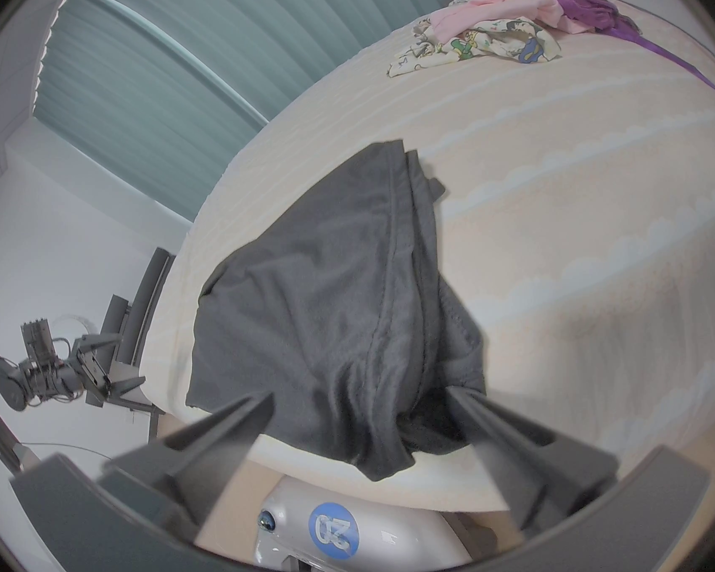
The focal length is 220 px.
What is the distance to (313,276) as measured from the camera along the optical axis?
176 millimetres

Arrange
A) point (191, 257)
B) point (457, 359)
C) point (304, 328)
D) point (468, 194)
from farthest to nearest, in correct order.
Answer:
point (191, 257) → point (304, 328) → point (468, 194) → point (457, 359)

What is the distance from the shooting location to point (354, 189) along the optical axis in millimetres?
192

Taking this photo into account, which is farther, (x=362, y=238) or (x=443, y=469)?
(x=362, y=238)

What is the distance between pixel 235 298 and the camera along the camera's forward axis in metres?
0.233

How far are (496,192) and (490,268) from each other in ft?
0.184

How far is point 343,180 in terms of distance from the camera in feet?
0.666

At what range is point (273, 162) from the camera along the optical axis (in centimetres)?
45.4

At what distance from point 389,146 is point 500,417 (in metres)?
0.216

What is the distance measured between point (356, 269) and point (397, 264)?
0.109 feet

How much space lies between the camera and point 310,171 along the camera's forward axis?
0.296m

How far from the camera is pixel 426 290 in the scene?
0.417ft

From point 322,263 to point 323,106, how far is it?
0.534 metres

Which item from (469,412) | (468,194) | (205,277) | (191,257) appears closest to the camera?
(469,412)

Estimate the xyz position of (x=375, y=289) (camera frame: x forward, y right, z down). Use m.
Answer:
(0.143, 0.012, 0.003)

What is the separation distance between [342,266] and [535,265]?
0.126 meters

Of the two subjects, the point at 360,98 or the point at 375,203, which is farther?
the point at 360,98

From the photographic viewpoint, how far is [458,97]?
0.178m

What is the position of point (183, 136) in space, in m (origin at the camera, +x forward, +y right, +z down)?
(1.248, -1.420, -1.219)

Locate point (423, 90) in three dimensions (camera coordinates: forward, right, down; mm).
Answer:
(223, 90, -261)

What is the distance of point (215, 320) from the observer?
0.244m

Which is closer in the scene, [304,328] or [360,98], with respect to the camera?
[304,328]

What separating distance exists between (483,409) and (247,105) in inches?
75.83
